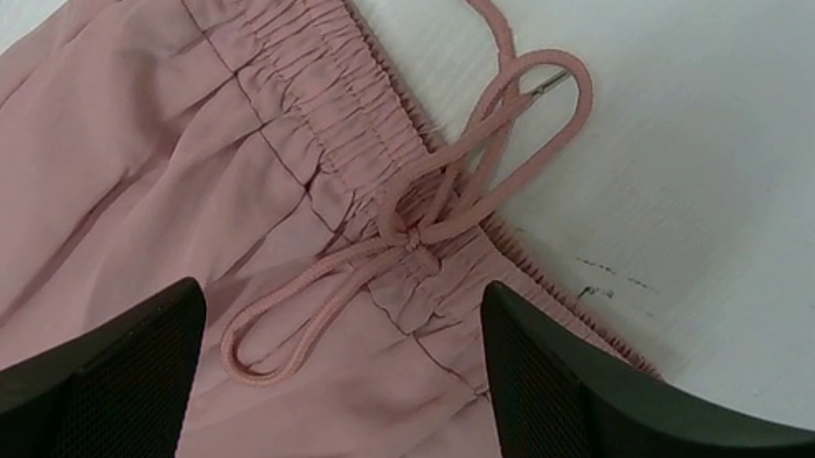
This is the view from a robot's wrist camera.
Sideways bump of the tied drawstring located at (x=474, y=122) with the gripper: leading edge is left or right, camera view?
right
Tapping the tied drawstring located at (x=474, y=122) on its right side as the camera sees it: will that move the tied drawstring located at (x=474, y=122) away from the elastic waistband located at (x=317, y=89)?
no
